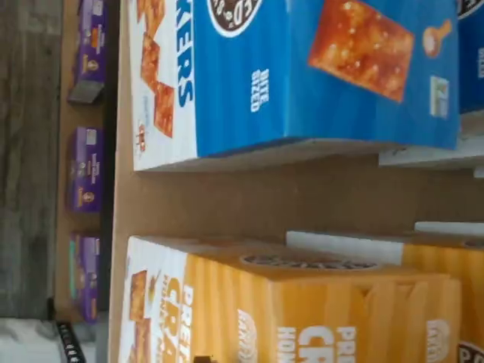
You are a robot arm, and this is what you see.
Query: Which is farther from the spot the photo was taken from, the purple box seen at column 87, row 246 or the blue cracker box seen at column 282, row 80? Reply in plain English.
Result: the purple box
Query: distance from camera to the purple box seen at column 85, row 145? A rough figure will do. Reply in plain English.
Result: About 739 millimetres from the camera.
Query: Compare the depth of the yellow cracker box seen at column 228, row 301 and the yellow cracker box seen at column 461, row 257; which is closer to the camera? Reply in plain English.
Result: The yellow cracker box seen at column 228, row 301, it seems.
